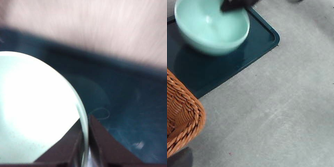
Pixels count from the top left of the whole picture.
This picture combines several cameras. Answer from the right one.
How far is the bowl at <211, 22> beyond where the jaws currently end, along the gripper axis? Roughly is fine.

Close to 0.35 meters.

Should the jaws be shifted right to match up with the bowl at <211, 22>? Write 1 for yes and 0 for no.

0

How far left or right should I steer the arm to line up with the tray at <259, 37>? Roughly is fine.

About 0.03 meters to the left.

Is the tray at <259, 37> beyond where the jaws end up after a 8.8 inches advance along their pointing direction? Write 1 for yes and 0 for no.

1

